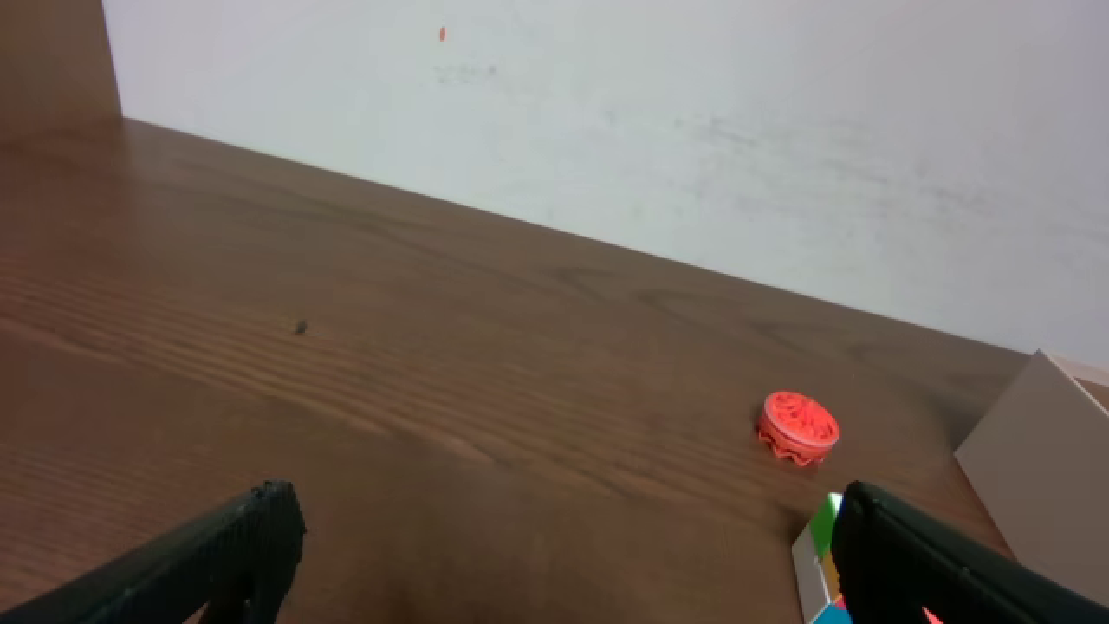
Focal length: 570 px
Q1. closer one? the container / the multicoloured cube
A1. That's the multicoloured cube.

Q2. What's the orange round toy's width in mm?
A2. My estimate is 50mm.

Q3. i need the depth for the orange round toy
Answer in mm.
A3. It's 377mm away.

